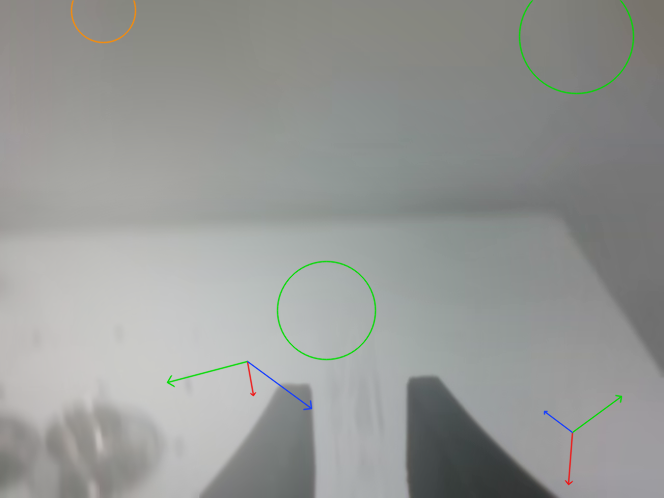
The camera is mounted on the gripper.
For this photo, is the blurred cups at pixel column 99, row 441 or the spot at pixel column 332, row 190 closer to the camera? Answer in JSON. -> {"answer": "blurred cups at pixel column 99, row 441"}
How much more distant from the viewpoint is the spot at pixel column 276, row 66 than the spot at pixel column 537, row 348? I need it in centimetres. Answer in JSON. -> {"answer_cm": 10.2}
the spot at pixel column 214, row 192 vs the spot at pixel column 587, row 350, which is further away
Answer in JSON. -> {"answer": "spot at pixel column 214, row 192"}
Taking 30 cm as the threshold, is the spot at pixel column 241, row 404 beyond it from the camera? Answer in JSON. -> {"answer": true}
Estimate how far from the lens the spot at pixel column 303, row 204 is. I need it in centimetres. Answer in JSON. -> {"answer_cm": 79.2}
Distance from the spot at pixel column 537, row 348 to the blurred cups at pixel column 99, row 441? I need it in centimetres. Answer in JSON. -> {"answer_cm": 53.6}
